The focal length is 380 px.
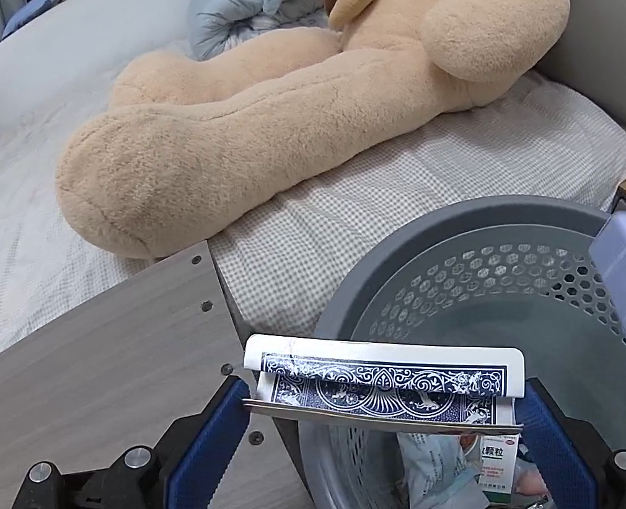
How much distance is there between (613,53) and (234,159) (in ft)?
2.325

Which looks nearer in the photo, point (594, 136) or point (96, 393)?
point (96, 393)

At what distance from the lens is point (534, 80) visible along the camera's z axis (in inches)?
25.38

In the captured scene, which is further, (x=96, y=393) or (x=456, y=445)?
(x=456, y=445)

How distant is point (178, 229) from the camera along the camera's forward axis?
37.2 centimetres

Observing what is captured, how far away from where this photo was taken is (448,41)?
377mm

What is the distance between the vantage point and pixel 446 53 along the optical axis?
0.387m

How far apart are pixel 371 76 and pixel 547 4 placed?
0.846 feet

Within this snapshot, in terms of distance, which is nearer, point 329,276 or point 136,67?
point 329,276

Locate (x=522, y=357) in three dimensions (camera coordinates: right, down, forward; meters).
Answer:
(0.061, 0.030, 0.097)

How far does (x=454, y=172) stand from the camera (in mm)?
476

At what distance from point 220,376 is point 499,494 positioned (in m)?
0.289

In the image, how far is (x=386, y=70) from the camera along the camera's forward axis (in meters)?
0.461

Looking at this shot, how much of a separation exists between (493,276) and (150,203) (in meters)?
0.306

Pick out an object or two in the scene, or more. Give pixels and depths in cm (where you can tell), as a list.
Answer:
- medicine box (499,467): 30.1 cm
- blue-backed playing card box (383,385): 10.4 cm
- big teddy bear (321,69): 46.5 cm
- grey perforated trash basket (482,218): 22.8 cm
- wooden table (42,379)

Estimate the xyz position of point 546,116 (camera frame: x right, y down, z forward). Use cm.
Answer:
(39.6, -25.3, 54.4)

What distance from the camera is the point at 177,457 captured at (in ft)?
0.249

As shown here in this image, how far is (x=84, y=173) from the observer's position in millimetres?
307
